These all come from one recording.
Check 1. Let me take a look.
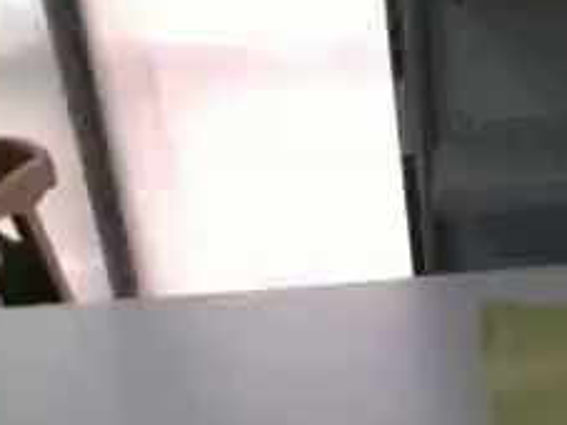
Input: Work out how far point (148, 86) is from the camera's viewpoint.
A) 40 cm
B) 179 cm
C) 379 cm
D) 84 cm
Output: B
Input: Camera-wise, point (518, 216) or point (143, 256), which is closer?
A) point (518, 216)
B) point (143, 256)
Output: A
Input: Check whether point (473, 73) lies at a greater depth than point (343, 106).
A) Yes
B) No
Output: B
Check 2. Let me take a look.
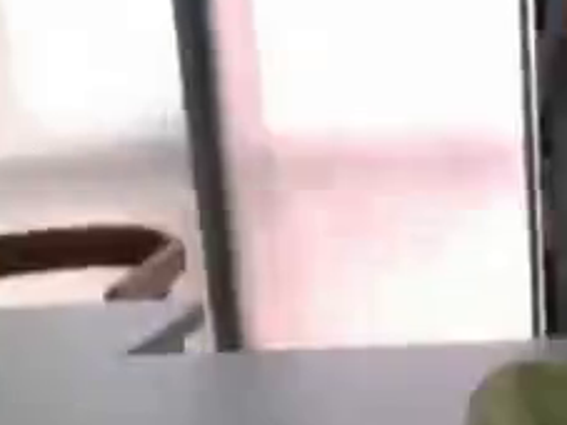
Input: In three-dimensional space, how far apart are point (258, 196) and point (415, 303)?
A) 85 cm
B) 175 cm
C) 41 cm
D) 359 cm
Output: C
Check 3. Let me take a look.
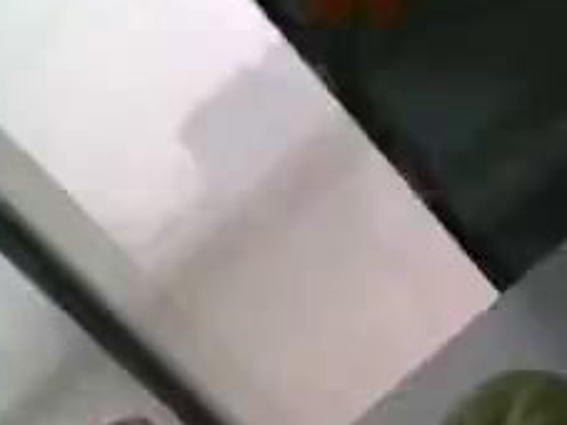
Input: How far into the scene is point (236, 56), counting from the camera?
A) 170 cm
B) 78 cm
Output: A
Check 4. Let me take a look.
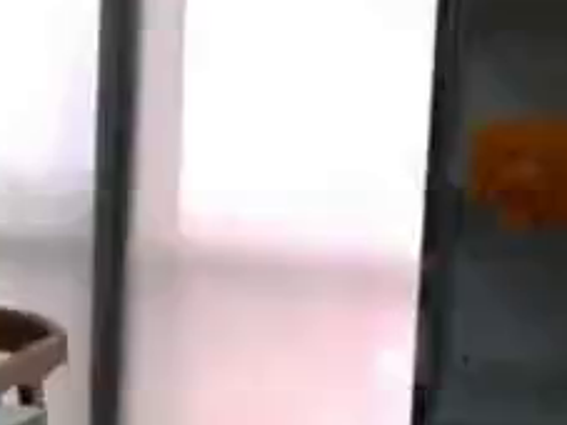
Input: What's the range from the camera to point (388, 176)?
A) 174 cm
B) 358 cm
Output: A
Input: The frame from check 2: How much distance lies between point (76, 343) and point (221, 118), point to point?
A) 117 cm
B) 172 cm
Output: A
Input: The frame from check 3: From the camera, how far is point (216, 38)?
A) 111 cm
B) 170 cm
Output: B
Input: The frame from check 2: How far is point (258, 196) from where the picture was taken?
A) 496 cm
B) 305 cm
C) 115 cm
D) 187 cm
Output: D
